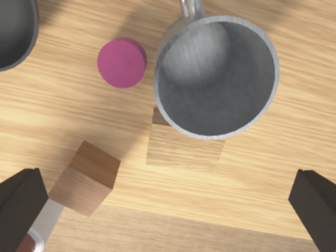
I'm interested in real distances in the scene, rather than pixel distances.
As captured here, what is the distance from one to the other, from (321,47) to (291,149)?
5.00 inches

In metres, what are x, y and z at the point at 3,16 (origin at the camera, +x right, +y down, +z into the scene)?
(-0.157, -0.104, 0.217)

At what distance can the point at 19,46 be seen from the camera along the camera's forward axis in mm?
222

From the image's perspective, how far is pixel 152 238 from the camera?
154.0 cm

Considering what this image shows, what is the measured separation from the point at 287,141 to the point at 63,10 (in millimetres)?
293

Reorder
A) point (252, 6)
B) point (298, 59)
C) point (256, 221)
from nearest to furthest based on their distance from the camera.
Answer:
point (252, 6) → point (298, 59) → point (256, 221)

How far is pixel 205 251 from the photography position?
1.614m

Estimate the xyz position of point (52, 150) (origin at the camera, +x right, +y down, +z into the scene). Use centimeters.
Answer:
(-14.8, 3.2, 29.1)

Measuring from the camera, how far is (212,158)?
24.8cm

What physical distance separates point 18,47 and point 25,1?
43 mm

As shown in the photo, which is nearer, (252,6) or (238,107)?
(238,107)

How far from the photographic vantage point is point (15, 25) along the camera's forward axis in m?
0.221

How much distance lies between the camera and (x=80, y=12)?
22.0 centimetres

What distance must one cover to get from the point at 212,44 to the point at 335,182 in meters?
0.267

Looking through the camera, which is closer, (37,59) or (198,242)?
(37,59)

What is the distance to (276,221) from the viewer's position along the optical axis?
0.356 meters

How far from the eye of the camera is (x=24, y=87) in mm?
253
